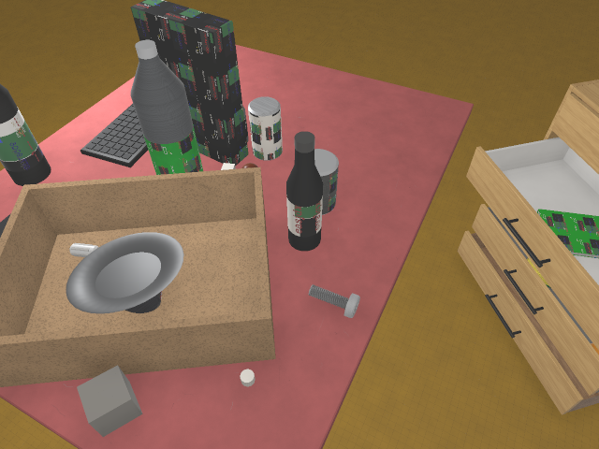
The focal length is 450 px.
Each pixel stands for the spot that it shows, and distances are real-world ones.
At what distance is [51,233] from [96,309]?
28.2 centimetres

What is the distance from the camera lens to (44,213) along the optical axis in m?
0.80

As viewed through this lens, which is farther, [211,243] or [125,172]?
[125,172]

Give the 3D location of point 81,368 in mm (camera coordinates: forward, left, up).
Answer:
(634, 306, -202)

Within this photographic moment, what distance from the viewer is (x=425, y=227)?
1698 mm

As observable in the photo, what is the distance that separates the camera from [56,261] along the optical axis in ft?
2.62

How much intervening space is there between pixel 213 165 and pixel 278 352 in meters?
0.46

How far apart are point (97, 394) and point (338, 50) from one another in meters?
2.41

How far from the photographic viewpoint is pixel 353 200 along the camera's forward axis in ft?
2.94

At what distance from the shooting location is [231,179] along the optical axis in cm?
78.3

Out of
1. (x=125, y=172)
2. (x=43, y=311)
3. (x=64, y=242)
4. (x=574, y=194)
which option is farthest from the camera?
(x=574, y=194)

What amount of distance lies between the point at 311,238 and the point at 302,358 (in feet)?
0.69

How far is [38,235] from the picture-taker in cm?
77.3

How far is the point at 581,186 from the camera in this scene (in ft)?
4.19

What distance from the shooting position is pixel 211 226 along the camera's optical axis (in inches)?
33.47

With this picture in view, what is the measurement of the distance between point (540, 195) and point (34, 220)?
122.5 cm

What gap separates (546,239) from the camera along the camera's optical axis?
1.04 meters

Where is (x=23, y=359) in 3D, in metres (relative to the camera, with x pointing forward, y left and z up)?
(0.599, 0.367, -0.180)

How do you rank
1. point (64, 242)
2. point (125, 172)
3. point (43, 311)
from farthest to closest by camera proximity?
point (125, 172) > point (64, 242) > point (43, 311)

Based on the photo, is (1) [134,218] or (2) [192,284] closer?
(2) [192,284]

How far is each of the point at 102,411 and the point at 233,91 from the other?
0.58 metres

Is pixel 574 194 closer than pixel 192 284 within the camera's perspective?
No

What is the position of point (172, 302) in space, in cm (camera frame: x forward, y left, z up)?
(74.0, 20.8, -12.8)
